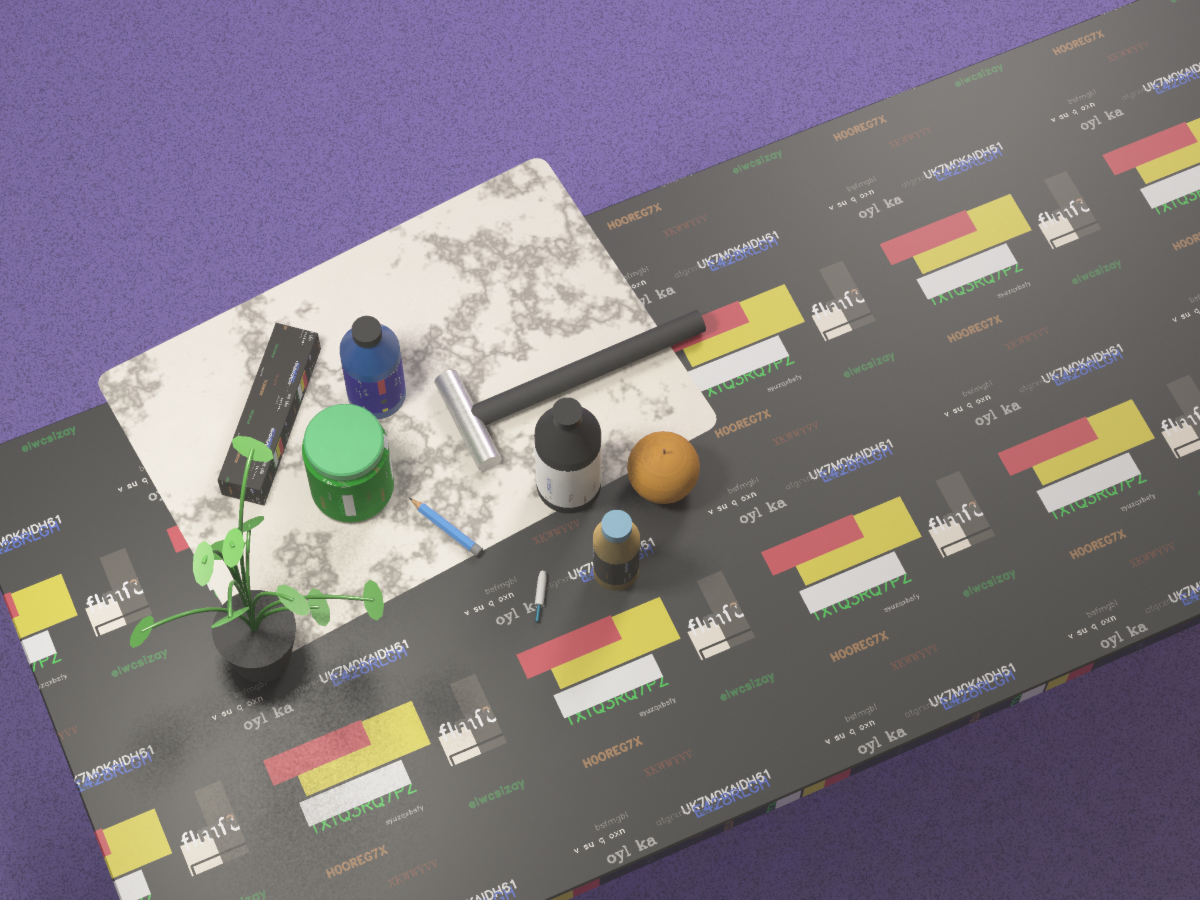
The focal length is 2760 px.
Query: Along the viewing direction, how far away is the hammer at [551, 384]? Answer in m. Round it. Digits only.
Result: 2.9
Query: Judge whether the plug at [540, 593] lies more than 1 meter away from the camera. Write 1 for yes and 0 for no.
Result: 1
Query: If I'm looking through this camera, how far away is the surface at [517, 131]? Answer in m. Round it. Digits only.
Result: 3.7
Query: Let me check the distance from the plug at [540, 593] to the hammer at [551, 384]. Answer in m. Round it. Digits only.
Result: 0.2
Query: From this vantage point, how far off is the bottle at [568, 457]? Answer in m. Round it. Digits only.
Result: 2.7
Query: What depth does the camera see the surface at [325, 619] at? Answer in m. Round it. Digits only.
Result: 2.6
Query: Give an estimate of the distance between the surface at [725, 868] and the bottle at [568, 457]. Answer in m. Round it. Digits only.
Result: 0.8
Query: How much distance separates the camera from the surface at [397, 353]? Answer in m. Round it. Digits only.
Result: 2.8
